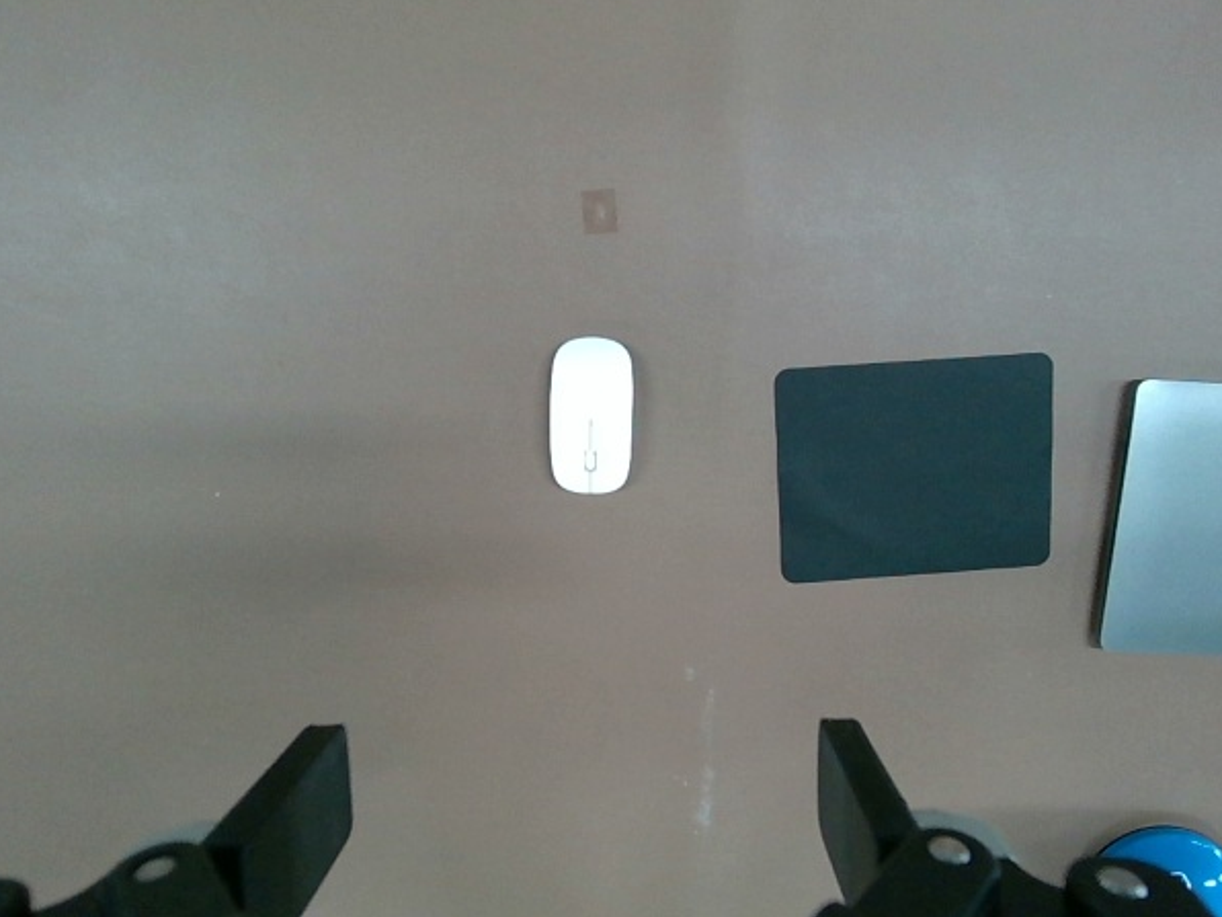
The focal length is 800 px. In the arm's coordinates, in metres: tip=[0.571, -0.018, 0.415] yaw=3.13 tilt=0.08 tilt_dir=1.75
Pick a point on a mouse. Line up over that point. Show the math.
Mouse: pixel (593, 417)
Going straight down, the gripper lands at: (615, 428)
Gap right in the picture ≈ -0.015 m
Gap up in the picture ≈ 0.009 m
Picture right, in the arm's axes = (cos(yaw), sin(yaw)) = (cos(3.13), sin(3.13)) = (-1.000, 0.012)
Picture up, in the arm's axes = (-sin(yaw), cos(yaw)) = (-0.012, -1.000)
Move = gap right × picture right + gap up × picture up = -0.015 × (-1.000, 0.012) + 0.009 × (-0.012, -1.000) = (0.015, -0.009) m
Goal = tip + move = (0.571, -0.018) + (0.015, -0.009) = (0.586, -0.027) m
Distance to move = √(0.015² + (-0.009)²) = 0.017 m
Lined up before the move (within 0.02 m)? 0.017 < 0.02, so yes
